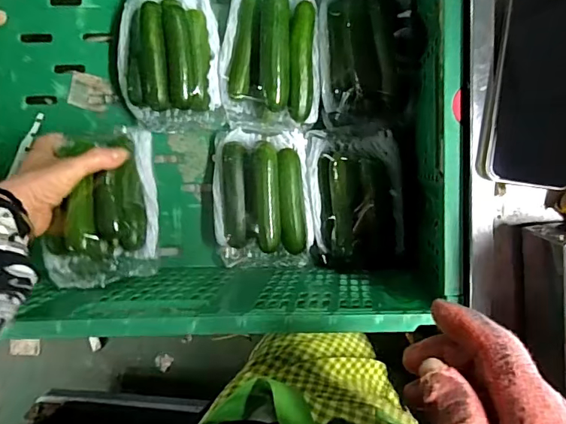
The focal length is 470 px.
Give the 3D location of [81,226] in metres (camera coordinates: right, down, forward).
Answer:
(-0.198, 0.014, 0.513)

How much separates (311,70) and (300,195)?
152 mm

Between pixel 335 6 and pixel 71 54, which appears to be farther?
pixel 71 54

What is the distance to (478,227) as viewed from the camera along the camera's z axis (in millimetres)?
379

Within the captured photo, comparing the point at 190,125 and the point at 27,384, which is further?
the point at 27,384

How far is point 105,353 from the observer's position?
1.349 metres

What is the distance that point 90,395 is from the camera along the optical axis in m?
1.251

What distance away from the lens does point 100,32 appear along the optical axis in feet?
2.095

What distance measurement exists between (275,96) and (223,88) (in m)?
0.081

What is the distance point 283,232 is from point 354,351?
6.43 inches

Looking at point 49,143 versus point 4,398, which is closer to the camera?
point 49,143

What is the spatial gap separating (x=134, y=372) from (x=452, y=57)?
4.009 feet

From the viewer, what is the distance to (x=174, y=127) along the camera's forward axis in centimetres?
63.1

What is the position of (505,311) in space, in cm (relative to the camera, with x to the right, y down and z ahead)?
(19.9, 8.9, 40.1)

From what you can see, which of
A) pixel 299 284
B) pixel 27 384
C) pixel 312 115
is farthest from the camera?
pixel 27 384

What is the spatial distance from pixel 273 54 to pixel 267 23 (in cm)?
3.5

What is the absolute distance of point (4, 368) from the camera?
54.22 inches

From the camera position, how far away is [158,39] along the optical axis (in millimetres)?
563

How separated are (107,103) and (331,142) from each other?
29.8 cm

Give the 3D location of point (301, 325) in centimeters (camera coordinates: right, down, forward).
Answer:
(1.8, 10.1, 42.7)

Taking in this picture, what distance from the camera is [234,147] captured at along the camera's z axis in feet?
1.947

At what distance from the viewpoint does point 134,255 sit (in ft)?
1.827

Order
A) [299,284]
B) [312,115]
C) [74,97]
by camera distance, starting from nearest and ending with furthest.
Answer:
1. [299,284]
2. [312,115]
3. [74,97]
